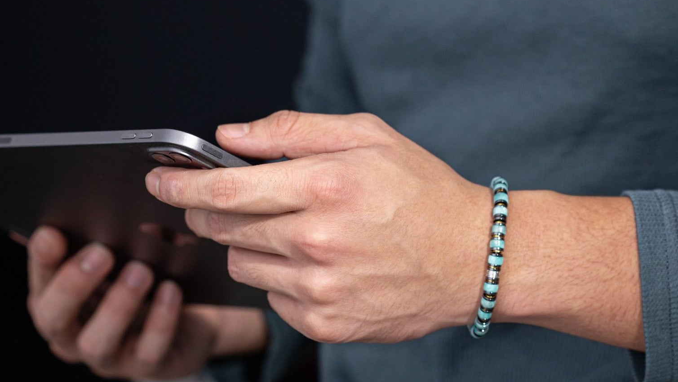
From the lens, the ribbed knit cuff is about 0.414 m away.
The overall length of the beaded bracelet works out to 0.066 m.
The camera is separated from the beaded bracelet by 0.406 m.
Going straight from the beaded bracelet at pixel 492,257 to the ribbed knit cuff at pixel 658,292 covers 0.074 m.
